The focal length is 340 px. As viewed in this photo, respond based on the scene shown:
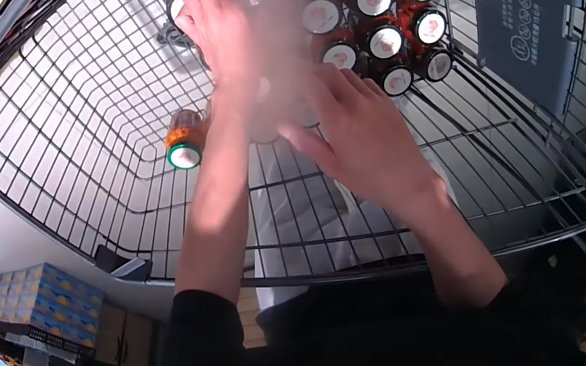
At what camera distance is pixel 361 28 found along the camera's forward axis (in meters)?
0.455

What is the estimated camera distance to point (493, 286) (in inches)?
11.56

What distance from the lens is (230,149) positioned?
362 millimetres

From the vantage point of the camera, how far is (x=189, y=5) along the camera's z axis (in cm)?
32.4

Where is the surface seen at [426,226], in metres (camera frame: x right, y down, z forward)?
(0.111, 0.039, 0.266)

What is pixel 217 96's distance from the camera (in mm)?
365

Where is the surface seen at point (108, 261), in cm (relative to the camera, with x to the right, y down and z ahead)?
(-27.5, 12.9, 45.4)

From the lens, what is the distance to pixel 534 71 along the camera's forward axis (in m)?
0.309

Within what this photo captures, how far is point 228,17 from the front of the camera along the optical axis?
325 millimetres

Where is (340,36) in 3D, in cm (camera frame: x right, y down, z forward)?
(7.1, -20.5, 44.6)

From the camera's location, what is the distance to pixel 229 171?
0.357 meters

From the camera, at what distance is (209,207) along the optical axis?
343mm

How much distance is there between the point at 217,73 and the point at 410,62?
32.3cm
